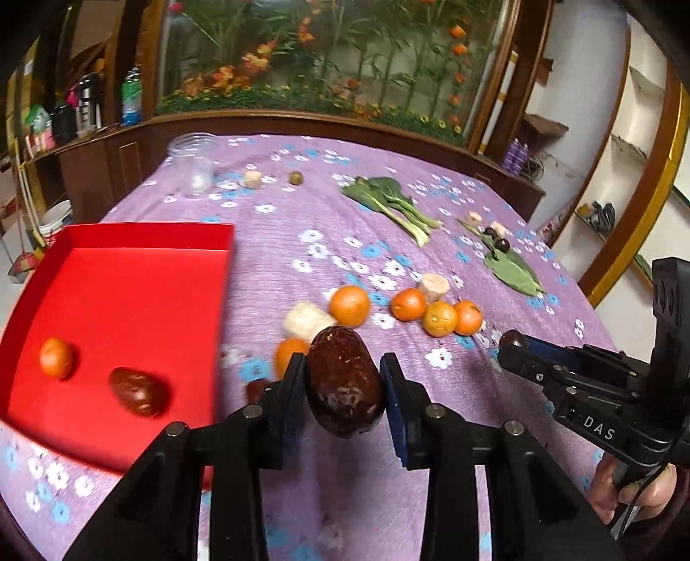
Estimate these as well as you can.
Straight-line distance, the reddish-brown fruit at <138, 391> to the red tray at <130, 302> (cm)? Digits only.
10.6
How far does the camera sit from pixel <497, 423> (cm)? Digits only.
18.3
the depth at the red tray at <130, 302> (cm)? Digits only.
18.3
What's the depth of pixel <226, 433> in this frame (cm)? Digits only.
6.6
